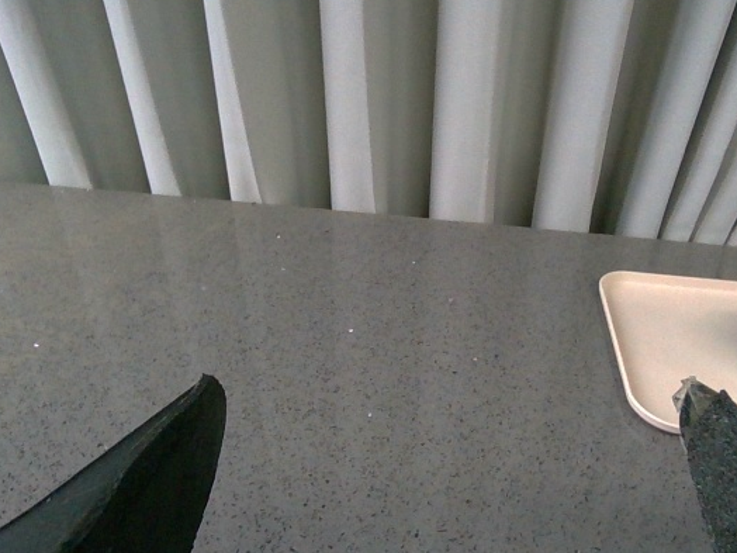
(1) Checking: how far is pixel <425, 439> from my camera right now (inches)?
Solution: 15.6 in.
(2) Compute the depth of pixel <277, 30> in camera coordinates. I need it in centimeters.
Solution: 63.8 cm.
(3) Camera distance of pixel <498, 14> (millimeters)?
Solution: 556 mm.
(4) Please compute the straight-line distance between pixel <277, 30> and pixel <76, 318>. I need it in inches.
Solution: 14.7 in.
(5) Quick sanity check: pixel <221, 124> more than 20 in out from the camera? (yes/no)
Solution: Yes.
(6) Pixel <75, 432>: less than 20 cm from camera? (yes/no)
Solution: No.
